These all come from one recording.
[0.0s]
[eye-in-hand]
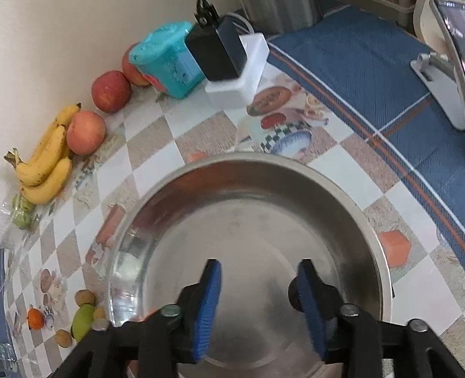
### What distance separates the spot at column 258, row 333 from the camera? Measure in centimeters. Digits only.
15.9

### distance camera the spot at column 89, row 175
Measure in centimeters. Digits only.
32.6

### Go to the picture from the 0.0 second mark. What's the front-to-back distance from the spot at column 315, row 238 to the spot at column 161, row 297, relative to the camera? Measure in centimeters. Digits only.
3.1

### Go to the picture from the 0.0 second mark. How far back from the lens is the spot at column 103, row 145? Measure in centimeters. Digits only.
34.2

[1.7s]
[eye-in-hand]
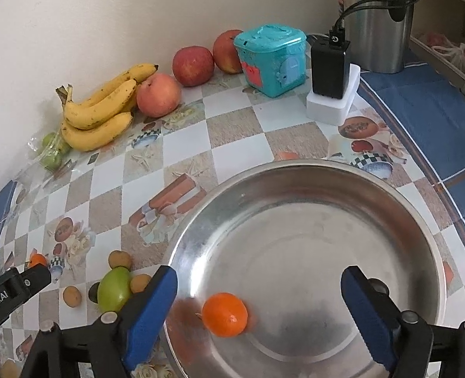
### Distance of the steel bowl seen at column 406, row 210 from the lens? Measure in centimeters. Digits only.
15.8

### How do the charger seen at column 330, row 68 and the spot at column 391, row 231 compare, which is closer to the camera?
spot at column 391, row 231

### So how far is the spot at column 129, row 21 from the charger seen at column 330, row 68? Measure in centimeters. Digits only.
37.7

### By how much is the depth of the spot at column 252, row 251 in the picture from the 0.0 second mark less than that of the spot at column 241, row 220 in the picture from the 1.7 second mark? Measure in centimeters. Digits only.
3.7

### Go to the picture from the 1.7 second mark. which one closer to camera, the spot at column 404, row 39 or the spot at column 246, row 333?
spot at column 246, row 333

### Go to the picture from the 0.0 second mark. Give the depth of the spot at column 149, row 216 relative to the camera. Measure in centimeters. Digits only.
21.4

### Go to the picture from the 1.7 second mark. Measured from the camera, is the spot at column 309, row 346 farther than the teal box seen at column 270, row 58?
No.

